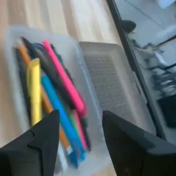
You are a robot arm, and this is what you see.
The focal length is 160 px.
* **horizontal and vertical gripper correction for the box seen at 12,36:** 3.8 inches to the left, 1.8 inches up
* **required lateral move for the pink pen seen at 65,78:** left
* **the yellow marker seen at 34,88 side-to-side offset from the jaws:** 2.1 inches to the left
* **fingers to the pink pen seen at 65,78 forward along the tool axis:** 5.6 inches
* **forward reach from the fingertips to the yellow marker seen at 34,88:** 3.8 inches
